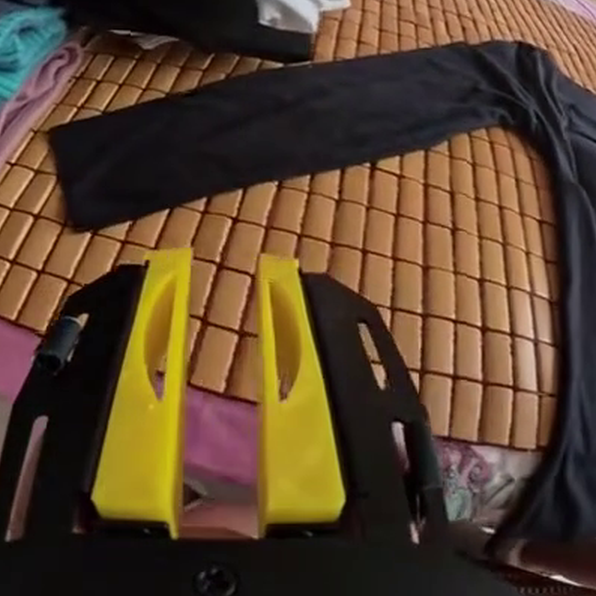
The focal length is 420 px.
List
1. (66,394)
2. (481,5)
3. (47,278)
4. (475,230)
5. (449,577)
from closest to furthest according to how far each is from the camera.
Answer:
(449,577), (66,394), (47,278), (475,230), (481,5)

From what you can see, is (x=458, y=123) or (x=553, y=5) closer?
(x=458, y=123)

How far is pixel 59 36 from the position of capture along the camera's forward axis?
0.30m

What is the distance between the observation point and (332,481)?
0.07 m

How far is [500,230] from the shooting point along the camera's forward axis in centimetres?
37.4

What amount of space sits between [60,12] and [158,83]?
0.427 ft

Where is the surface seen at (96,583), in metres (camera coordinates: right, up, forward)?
(-0.025, -0.039, 0.046)

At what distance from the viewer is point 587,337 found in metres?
0.34

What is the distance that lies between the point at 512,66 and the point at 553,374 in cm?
42.0

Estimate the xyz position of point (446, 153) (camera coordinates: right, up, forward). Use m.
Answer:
(0.153, 0.140, 0.398)

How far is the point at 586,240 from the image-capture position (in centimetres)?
38.3

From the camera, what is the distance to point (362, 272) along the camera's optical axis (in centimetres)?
33.2

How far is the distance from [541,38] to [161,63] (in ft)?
2.05

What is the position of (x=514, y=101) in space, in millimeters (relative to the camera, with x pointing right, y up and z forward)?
(270, 227, 446)

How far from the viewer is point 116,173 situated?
33.1 centimetres

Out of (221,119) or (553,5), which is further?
(553,5)

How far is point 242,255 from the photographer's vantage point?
12.69 inches

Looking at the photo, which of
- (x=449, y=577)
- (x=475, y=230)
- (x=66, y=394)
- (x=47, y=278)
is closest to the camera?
(x=449, y=577)

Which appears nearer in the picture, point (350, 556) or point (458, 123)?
point (350, 556)

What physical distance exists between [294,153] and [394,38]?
26.3cm

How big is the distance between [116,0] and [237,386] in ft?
1.07

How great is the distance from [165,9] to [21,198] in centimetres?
21.0

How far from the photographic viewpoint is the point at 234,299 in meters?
0.31
